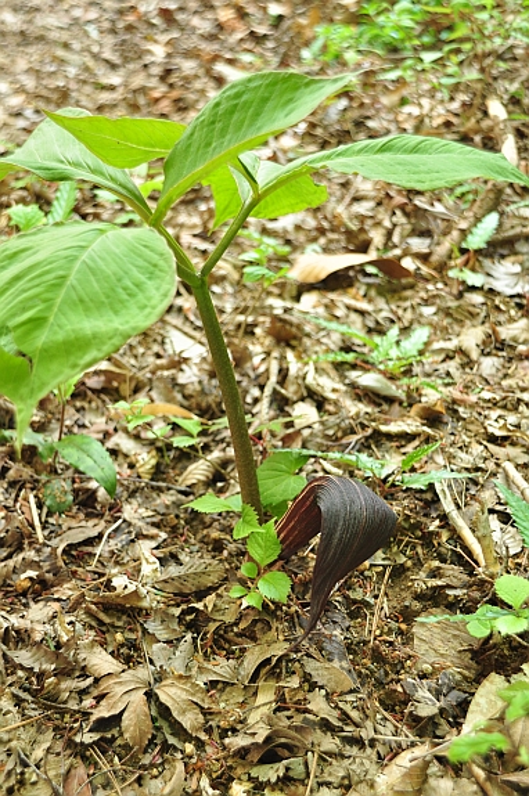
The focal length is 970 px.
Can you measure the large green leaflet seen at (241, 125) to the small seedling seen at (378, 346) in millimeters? They're about 391 mm apart.
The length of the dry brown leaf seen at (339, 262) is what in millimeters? Maybe 123 mm.
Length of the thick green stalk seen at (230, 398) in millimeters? It comes to about 157 mm.
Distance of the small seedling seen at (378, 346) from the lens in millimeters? It's roughly 865 mm from the lens.
